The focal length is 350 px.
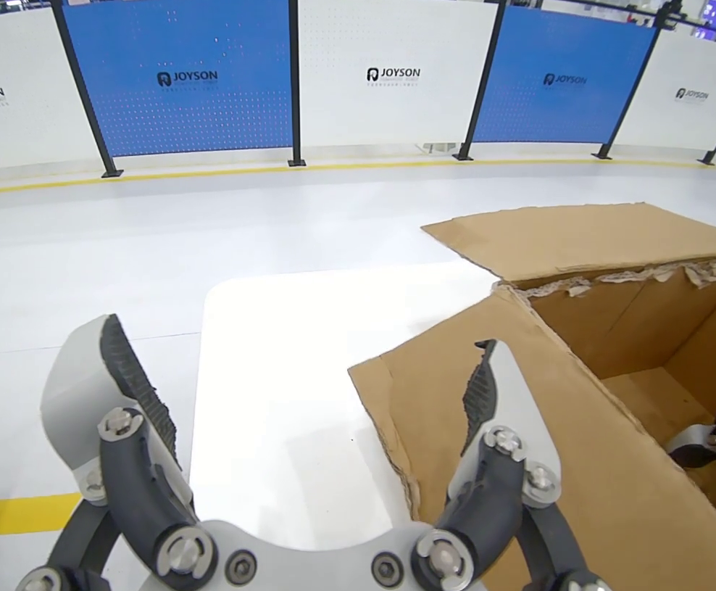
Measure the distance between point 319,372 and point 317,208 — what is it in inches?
77.96

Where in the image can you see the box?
(527, 400)

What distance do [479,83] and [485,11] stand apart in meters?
0.46

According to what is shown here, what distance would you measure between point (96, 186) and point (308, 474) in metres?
2.83

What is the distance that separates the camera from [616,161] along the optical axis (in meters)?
3.55

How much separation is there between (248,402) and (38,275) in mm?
1885

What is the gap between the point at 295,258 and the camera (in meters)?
1.79

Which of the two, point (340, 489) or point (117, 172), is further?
point (117, 172)

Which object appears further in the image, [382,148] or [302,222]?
[382,148]

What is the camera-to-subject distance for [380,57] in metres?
2.60

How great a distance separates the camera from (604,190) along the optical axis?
114.90 inches

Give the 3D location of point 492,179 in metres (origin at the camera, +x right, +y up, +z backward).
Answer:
(1.022, 0.884, -2.873)

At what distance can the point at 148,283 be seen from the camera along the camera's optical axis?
1.53 meters

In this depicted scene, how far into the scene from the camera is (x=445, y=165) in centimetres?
302.7

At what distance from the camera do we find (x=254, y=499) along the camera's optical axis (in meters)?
0.26

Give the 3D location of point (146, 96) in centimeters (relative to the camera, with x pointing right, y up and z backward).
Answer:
(-143.7, 137.3, -226.7)

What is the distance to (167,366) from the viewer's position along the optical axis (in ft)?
3.90

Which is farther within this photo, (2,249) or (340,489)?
(2,249)
